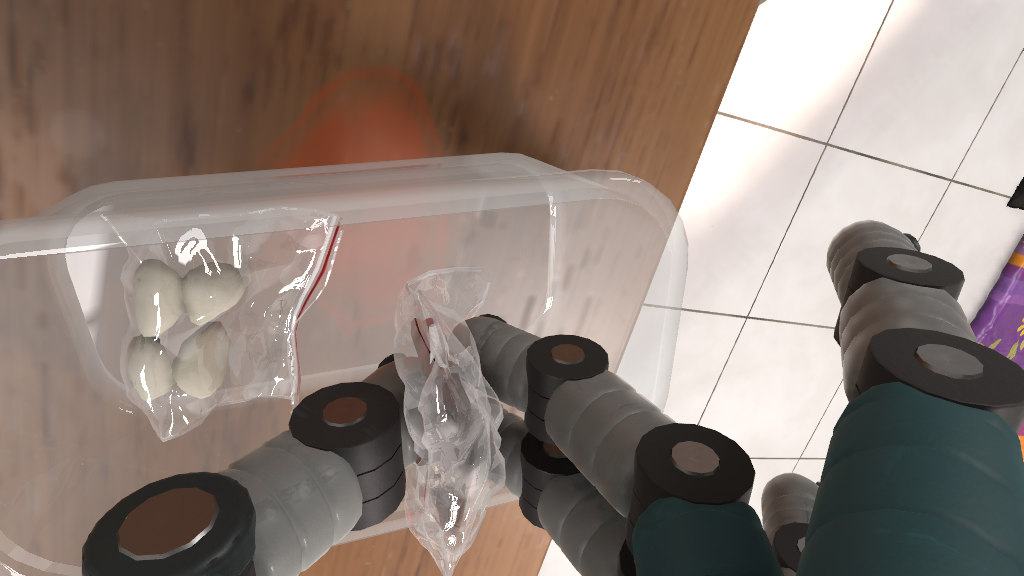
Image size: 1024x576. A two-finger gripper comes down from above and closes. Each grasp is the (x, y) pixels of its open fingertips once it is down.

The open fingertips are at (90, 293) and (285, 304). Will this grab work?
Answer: Yes

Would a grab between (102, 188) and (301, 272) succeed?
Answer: No

